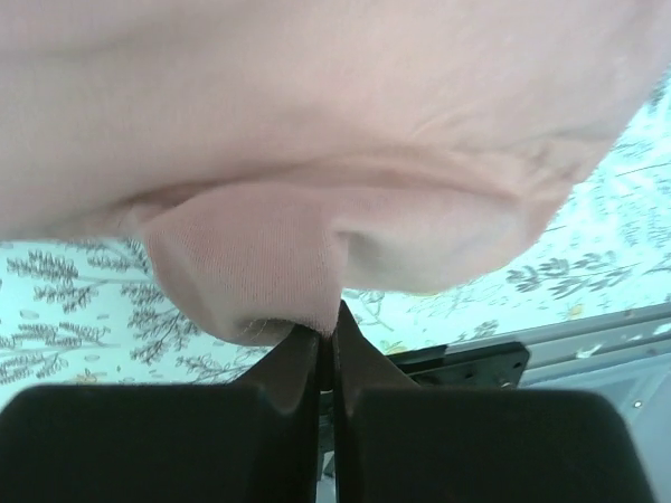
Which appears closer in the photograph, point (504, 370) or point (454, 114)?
point (454, 114)

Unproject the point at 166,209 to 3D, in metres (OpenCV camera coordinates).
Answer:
(-0.067, -0.017, 0.173)

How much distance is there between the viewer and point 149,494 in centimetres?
2.9

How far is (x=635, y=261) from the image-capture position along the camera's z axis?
29.9 cm

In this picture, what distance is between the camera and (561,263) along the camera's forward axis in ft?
0.909

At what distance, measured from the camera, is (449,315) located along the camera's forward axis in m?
0.274

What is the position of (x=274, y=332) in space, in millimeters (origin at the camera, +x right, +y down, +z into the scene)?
(-19, 25, 135)

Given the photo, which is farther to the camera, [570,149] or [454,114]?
[570,149]

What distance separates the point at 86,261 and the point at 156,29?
9.9 cm

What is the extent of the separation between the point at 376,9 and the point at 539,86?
8.6 centimetres

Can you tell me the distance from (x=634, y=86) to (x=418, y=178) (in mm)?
113

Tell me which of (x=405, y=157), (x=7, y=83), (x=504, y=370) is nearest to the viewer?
(x=7, y=83)

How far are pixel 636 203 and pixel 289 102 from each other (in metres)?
0.225

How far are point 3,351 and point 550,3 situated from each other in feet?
0.925

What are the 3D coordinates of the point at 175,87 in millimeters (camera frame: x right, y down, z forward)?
(-57, -58, 155)

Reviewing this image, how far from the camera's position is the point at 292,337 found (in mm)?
107

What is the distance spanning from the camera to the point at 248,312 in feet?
0.424

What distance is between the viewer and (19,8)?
13.1cm

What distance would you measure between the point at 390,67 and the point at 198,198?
91mm

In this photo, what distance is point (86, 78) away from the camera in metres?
0.146

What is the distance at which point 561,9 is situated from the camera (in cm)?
18.1

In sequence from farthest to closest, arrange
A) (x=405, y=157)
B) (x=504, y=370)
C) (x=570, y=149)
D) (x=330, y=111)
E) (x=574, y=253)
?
(x=504, y=370), (x=574, y=253), (x=570, y=149), (x=405, y=157), (x=330, y=111)

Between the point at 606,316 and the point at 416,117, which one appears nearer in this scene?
the point at 416,117
